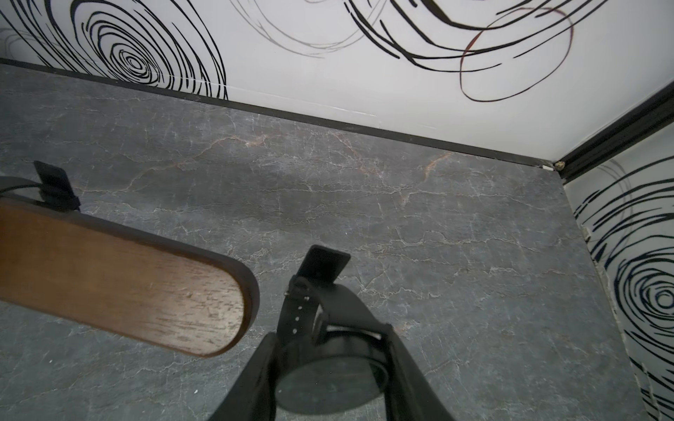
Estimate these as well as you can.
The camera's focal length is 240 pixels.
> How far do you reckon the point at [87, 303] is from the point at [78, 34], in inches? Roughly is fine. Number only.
18
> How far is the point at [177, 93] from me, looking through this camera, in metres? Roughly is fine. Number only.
0.40
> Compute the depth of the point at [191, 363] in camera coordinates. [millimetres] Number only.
232
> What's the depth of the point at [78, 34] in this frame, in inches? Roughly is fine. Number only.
14
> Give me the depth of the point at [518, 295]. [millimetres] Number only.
300
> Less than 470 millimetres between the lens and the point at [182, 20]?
yes
